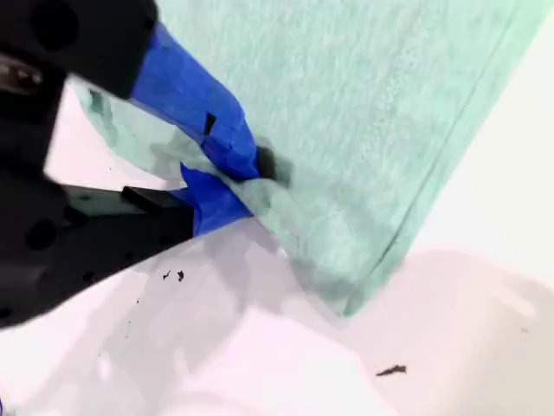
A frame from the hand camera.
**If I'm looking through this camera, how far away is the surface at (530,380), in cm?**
9.7 centimeters

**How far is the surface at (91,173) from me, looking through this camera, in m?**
0.181 meters

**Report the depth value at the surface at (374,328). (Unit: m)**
0.115 meters

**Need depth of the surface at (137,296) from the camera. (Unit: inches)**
6.3 inches

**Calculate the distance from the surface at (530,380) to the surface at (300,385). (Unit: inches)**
2.6 inches

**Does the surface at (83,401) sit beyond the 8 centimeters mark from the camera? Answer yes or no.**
yes

